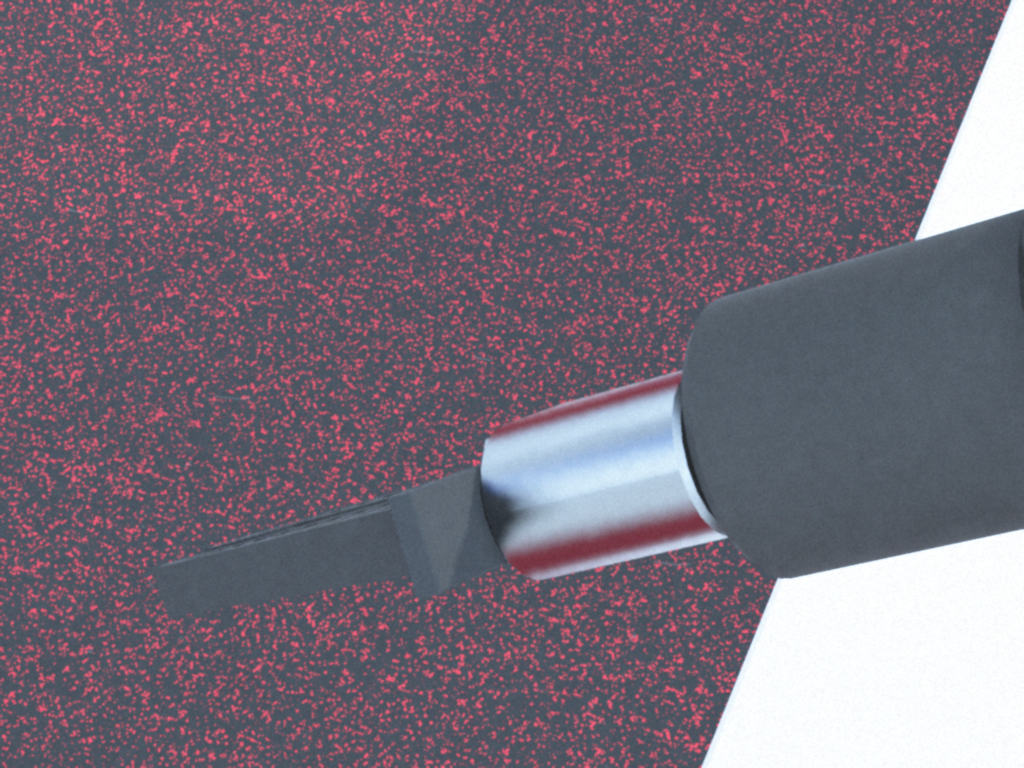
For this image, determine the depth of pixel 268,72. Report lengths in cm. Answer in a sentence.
The depth of pixel 268,72 is 155 cm.

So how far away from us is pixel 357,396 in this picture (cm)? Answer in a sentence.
The z-distance from the camera to pixel 357,396 is 142 cm.

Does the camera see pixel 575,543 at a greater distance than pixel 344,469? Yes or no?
No

